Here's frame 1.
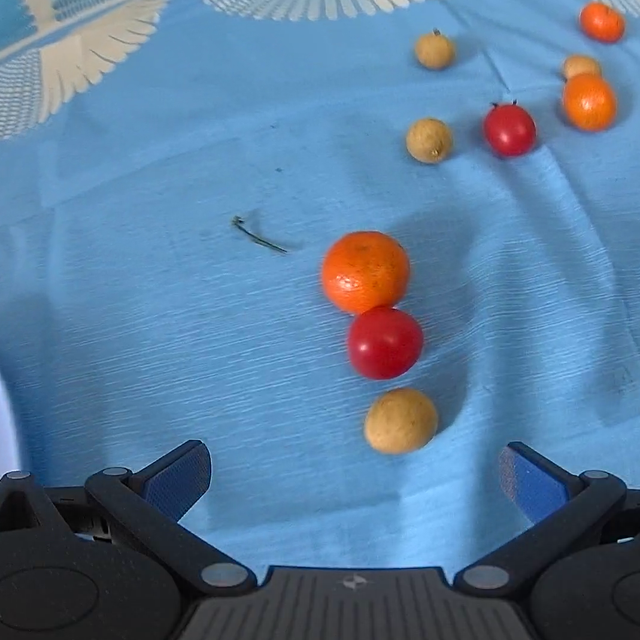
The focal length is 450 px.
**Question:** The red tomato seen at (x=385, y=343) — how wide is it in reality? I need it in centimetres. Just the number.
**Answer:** 3.0

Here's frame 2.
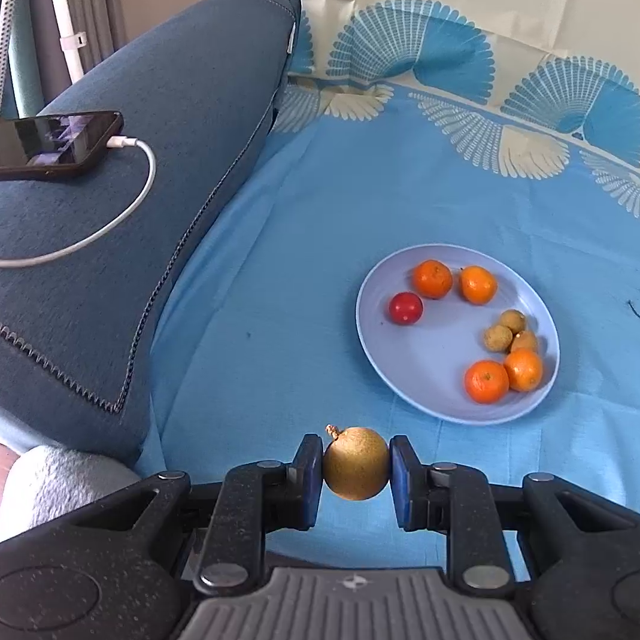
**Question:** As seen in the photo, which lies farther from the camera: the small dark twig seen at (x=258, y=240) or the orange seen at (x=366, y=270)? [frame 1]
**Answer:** small dark twig

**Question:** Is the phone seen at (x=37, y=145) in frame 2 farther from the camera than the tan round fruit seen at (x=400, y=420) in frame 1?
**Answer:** yes

